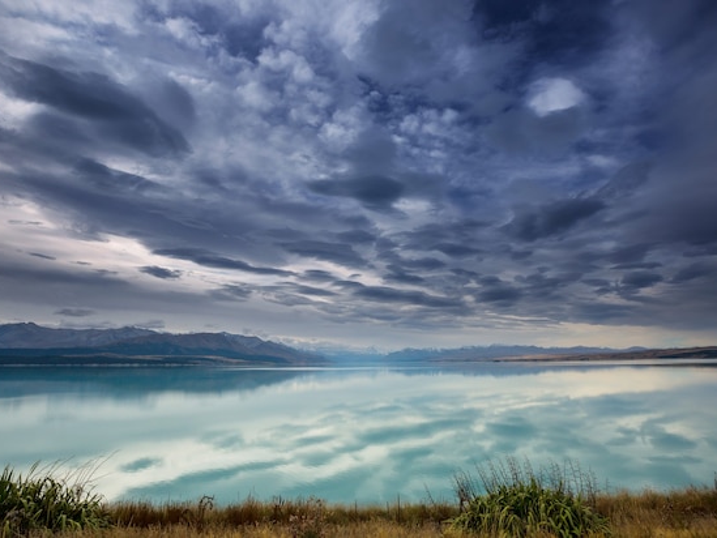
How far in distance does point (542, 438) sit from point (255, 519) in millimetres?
26579

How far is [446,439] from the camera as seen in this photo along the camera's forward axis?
101 ft

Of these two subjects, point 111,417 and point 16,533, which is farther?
point 111,417

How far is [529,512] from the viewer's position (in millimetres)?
8391

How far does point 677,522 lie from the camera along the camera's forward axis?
8718 mm

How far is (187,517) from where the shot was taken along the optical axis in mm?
9814

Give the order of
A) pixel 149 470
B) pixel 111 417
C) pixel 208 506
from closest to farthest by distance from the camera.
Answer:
pixel 208 506, pixel 149 470, pixel 111 417

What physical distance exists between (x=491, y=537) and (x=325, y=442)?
81.4ft

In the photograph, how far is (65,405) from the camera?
5163 centimetres

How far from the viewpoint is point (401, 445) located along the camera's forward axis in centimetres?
2909

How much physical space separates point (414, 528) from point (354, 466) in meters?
16.5

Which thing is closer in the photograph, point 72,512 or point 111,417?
point 72,512

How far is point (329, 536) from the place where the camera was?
7.39 metres

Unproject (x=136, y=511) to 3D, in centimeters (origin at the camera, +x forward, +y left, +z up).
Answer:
(1015, 534, -587)

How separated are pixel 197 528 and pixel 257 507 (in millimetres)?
1940

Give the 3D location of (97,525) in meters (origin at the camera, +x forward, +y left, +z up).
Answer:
(7.95, 4.93, -4.88)

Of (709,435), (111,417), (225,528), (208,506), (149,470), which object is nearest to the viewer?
(225,528)

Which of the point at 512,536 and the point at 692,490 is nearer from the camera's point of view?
the point at 512,536

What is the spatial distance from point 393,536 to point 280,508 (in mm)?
4249

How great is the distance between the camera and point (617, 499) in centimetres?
1193

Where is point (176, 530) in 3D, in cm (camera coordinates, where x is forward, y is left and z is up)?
(757, 325, -472)

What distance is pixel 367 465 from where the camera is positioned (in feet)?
80.1

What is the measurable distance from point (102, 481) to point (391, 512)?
17805 millimetres
